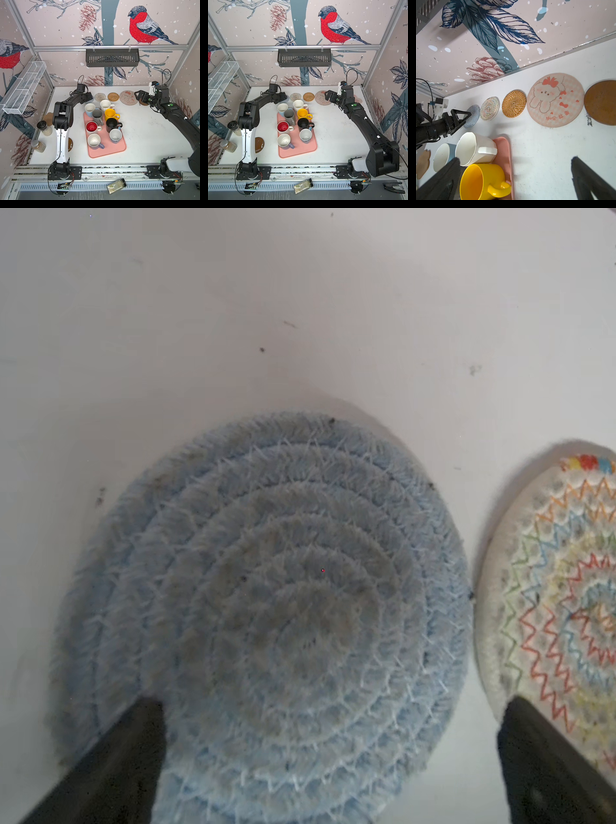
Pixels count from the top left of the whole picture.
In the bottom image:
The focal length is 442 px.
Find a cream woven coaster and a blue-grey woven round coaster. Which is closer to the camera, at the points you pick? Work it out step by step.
Cream woven coaster: at (585, 607), depth: about 14.9 cm
Blue-grey woven round coaster: at (266, 601), depth: about 10.7 cm
Depths: 10.7 < 14.9
Answer: blue-grey woven round coaster
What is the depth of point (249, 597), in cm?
10.6
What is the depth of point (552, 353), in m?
0.157
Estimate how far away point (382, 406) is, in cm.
12.9
